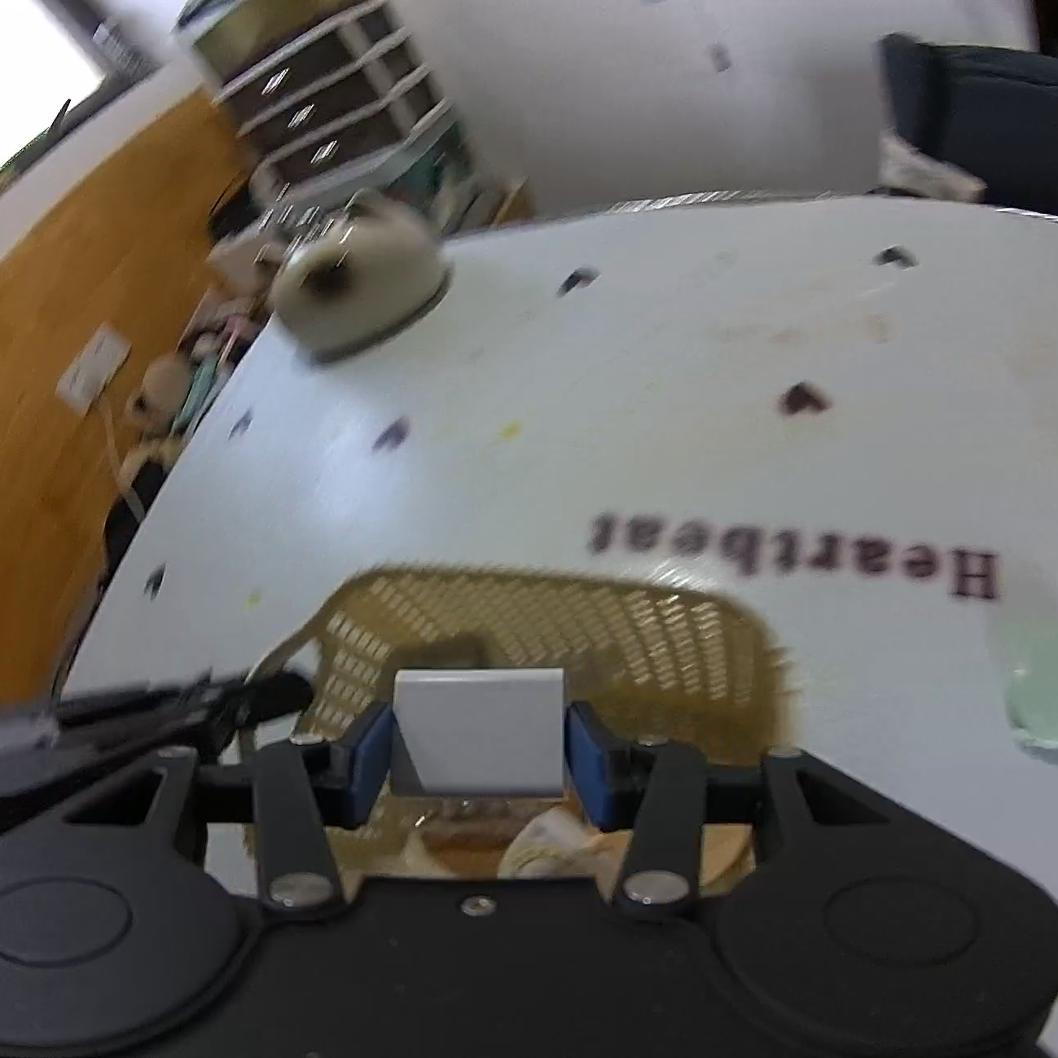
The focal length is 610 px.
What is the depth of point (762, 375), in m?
0.329
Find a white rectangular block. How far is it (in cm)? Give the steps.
Position in the image: (480, 734)
Edge pixels: (477, 669), (478, 798)
Apparent size = sqrt((478 - 477)^2 + (798 - 669)^2) = 129 px
Real size ≈ 2.9 cm
Depth = focal length * real size / apparent size = 610 * 2.9 / 129 = 13.7 cm
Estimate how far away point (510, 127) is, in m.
0.998
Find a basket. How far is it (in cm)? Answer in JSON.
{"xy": [553, 628], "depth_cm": 23.5}
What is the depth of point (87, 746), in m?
0.148
